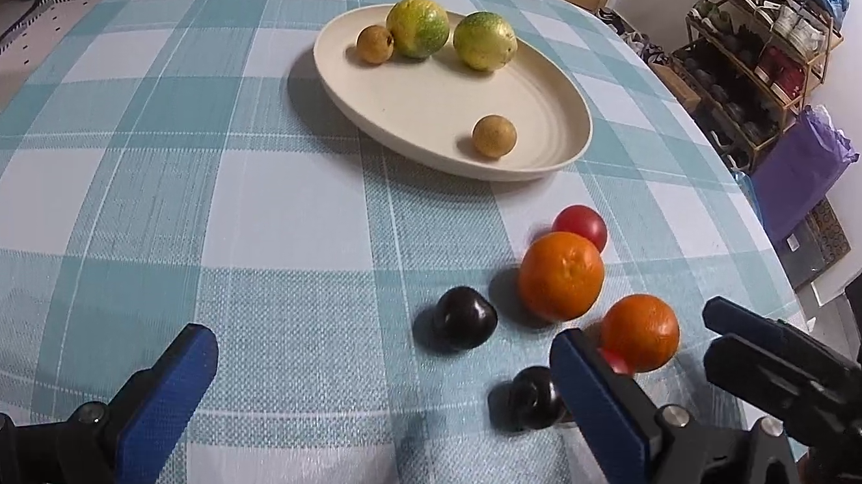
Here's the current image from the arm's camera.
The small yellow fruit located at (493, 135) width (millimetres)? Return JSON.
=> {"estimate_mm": 25}
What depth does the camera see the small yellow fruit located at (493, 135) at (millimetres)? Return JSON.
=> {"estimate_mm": 219}
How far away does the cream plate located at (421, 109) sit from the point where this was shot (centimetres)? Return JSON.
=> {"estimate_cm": 25.4}
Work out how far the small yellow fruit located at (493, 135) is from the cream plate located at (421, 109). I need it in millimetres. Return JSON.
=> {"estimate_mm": 56}
